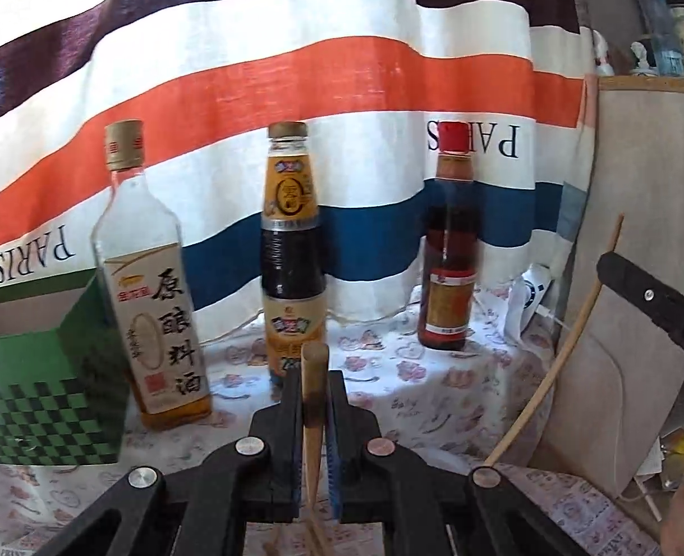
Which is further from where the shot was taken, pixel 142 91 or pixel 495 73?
pixel 495 73

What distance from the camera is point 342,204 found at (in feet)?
0.922

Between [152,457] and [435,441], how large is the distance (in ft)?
1.041

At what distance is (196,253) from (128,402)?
16.3 cm

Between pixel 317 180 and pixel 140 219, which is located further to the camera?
pixel 317 180

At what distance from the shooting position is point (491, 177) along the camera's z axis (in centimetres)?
32.8

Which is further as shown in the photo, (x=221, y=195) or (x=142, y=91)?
(x=221, y=195)

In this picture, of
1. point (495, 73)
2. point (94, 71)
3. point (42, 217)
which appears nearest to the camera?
point (94, 71)

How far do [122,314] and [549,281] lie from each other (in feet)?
1.557

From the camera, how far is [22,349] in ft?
0.503

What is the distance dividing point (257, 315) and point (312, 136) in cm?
19.0

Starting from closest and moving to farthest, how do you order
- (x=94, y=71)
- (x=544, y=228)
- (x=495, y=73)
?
(x=94, y=71)
(x=495, y=73)
(x=544, y=228)

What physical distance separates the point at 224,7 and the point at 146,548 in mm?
333

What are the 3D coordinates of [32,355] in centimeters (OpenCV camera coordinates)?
(-20.7, 5.1, 15.8)

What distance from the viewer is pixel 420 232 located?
0.342m

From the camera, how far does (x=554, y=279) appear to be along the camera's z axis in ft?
1.283

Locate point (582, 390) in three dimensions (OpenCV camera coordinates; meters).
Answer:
(0.329, 0.144, 0.364)

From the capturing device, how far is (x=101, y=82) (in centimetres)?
19.6

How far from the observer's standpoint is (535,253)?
1.367 ft

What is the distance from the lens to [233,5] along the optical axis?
214 millimetres

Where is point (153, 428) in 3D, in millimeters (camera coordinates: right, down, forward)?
(-167, 135, 255)

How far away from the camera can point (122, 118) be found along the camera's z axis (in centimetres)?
21.4

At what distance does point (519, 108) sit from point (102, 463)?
507mm
